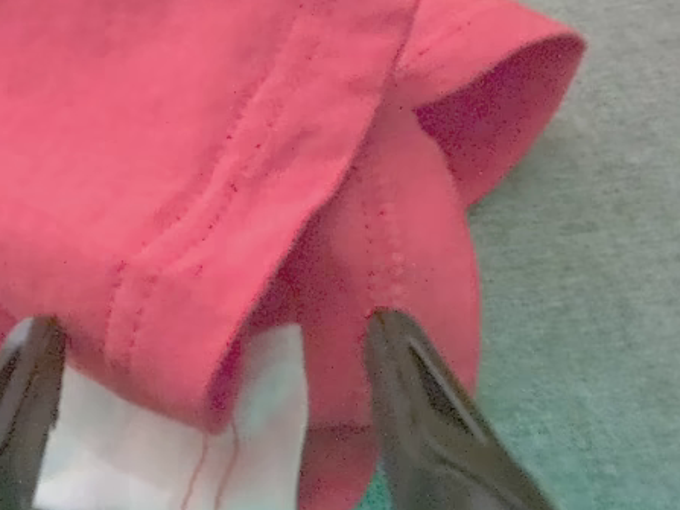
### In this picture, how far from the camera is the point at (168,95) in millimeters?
approx. 118mm

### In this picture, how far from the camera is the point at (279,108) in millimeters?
approx. 114mm

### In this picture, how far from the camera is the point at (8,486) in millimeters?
approx. 78mm

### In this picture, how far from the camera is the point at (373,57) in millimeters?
approx. 116mm

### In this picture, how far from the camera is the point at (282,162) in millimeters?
approx. 110mm

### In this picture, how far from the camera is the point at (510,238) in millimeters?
approx. 152mm

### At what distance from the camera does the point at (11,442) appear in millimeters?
approx. 80mm

